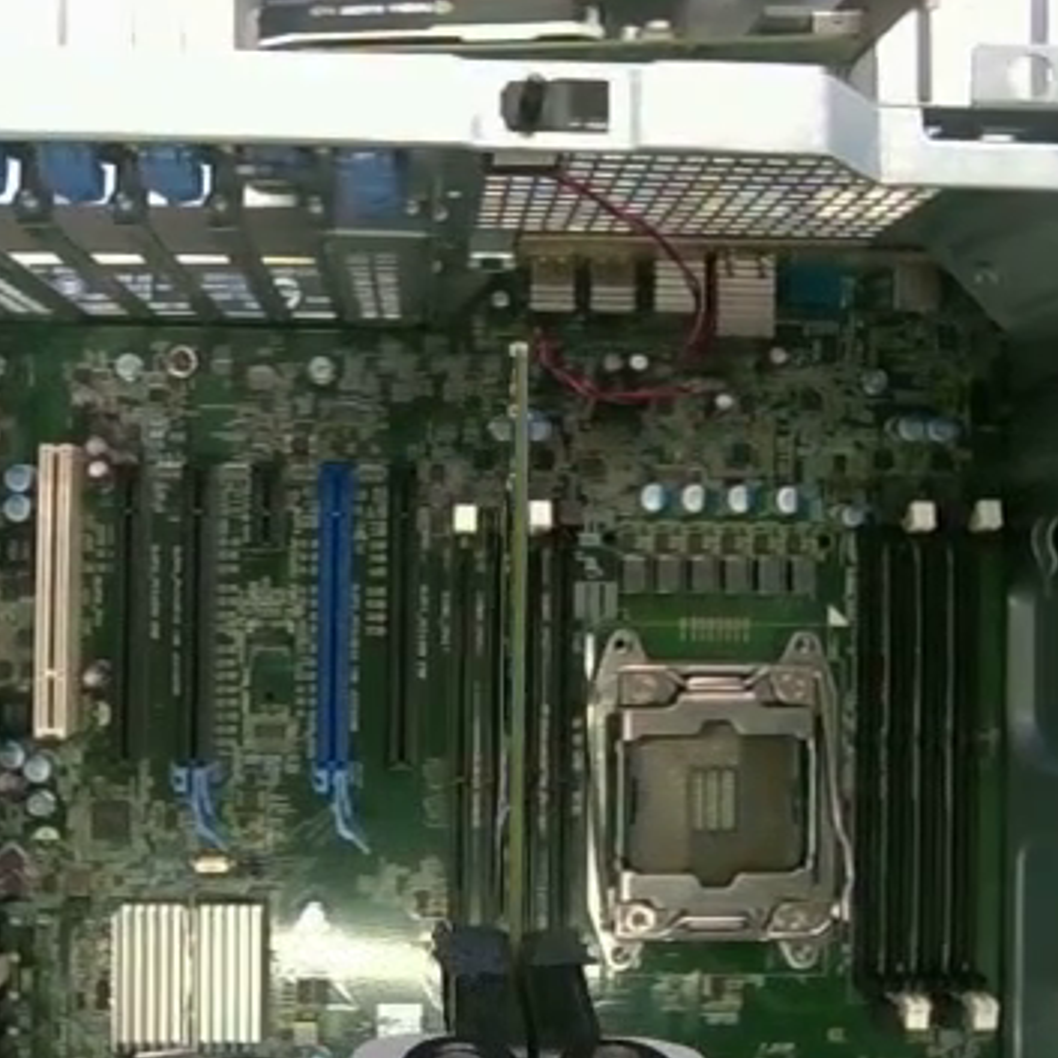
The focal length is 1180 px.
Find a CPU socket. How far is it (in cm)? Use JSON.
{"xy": [717, 834], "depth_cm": 35.7}
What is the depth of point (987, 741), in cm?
36.1
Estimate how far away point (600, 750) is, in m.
0.357
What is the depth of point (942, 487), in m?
0.364
